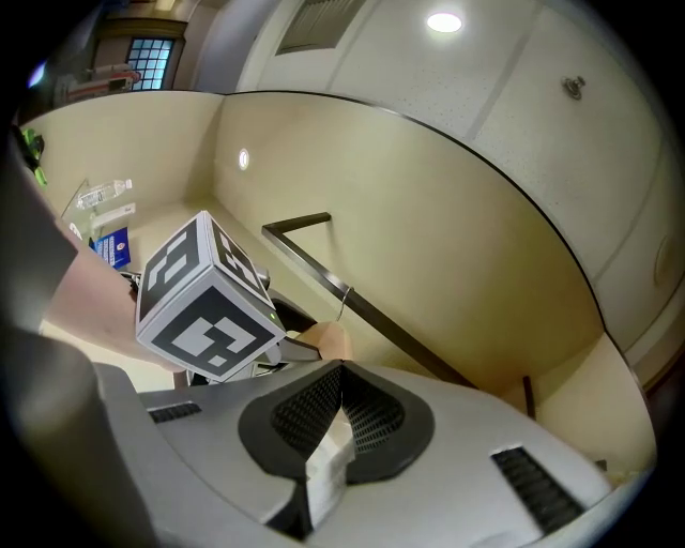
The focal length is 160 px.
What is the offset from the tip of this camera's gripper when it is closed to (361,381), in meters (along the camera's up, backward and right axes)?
(-0.008, 0.024, 0.017)

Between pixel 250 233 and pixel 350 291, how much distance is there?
623mm

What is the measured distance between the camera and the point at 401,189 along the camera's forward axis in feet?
1.03

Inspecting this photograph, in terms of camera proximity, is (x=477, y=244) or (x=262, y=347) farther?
(x=477, y=244)

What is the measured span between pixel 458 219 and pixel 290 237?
1.633ft

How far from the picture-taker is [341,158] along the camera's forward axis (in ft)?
1.14

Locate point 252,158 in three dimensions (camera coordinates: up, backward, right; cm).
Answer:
(45.2, -49.5, -35.7)

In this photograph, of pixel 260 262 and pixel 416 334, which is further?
pixel 260 262

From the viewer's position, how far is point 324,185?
15.79 inches

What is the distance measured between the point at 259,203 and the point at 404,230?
551 millimetres

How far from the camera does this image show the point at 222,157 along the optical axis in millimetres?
594

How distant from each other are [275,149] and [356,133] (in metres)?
0.29

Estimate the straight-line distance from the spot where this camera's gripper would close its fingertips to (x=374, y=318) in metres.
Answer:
0.14

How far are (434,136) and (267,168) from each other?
521mm

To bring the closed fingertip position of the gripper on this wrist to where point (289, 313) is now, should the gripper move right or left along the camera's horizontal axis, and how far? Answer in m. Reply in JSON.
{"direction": "left", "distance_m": 0.066}

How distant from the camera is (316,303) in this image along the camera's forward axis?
0.55 m

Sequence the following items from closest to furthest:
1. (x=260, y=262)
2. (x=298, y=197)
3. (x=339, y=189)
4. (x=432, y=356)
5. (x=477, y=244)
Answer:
(x=432, y=356) < (x=477, y=244) < (x=339, y=189) < (x=298, y=197) < (x=260, y=262)

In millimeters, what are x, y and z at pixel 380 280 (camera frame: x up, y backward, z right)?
(-15, -435, 99)

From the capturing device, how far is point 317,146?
1.182ft

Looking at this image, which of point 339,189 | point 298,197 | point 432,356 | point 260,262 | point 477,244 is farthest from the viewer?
point 260,262

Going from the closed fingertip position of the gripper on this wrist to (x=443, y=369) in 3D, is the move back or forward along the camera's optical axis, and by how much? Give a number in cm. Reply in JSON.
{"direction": "forward", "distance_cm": 11.2}

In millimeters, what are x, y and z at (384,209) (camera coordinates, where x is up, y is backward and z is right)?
(153, -351, 93)

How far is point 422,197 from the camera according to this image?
0.30m

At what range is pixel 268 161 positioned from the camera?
462 mm

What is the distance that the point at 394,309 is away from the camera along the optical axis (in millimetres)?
447

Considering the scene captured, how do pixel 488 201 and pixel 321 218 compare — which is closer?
pixel 488 201

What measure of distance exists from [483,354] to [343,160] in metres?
0.65
